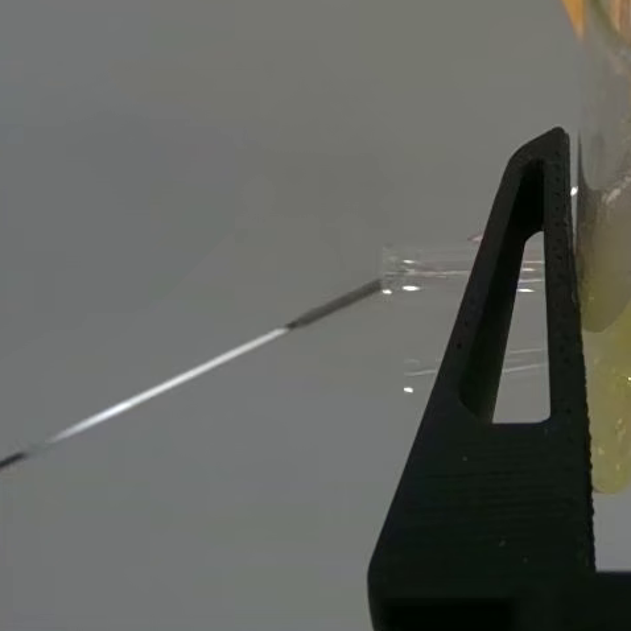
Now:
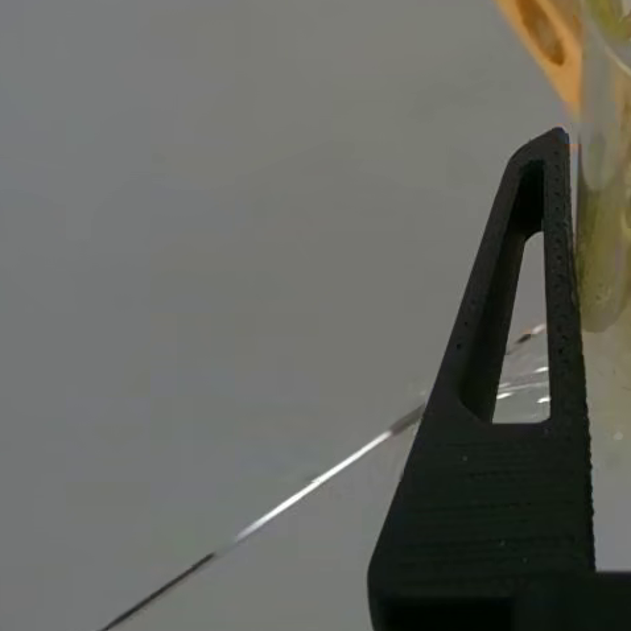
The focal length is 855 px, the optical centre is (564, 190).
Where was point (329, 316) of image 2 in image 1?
[252, 199]
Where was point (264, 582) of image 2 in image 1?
[145, 456]
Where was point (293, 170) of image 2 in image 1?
[237, 46]
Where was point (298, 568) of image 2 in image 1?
[183, 446]
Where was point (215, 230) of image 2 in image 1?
[145, 92]
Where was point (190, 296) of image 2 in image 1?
[107, 155]
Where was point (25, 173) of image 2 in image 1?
out of view
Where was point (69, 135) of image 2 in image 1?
out of view
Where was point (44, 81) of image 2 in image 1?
out of view
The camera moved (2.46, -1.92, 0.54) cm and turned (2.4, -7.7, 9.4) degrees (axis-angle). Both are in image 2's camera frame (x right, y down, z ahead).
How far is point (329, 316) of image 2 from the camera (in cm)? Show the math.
Same point in image 1: (252, 199)
Lens distortion: small
Without the rotation = (252, 199) rotated by (-2.4, 7.7, -9.4) degrees = (384, 274)
Shift in x = 384 − 329 = 55 px
Pixels from centre = 384 − 564 = -180 px
Depth = (focal length × move right − pixels from centre × move ahead) ÷ shift = (855 × 2.46 − (-180) × 0.54) ÷ 55 = (2103.3 − (-97.2)) ÷ 55 = 2200.5 ÷ 55 = 40.0 cm
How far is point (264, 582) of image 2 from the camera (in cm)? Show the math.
Same point in image 1: (145, 456)
Lens distortion: small
Without the rotation = (145, 456) rotated by (-2.4, 7.7, -9.4) degrees = (323, 535)
Shift in x = 323 − 264 = 59 px
Pixels from centre = 323 − 564 = -241 px
Depth = (focal length × move right − pixels from centre × move ahead) ÷ shift = (855 × 2.46 − (-241) × 0.54) ÷ 59 = (2103.3 − (-130.14)) ÷ 59 = 2233.44 ÷ 59 = 37.9 cm
